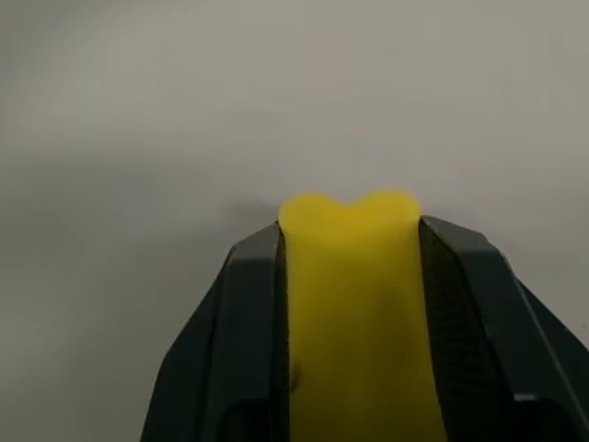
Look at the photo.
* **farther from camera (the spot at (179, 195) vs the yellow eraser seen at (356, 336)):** the spot at (179, 195)
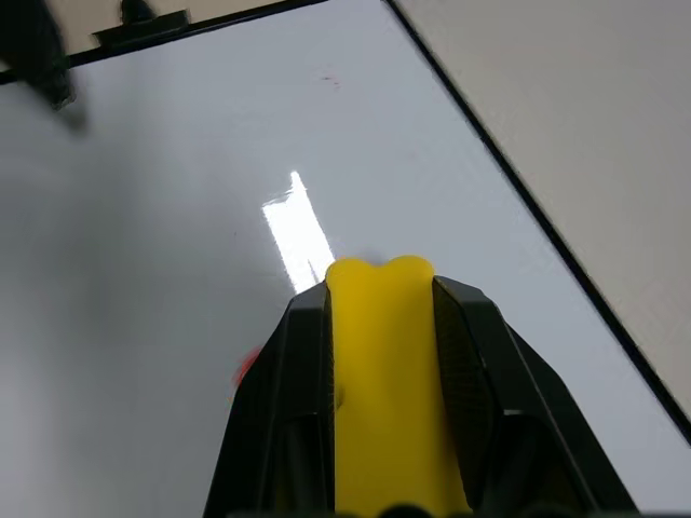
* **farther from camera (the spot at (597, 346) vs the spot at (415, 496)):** the spot at (597, 346)
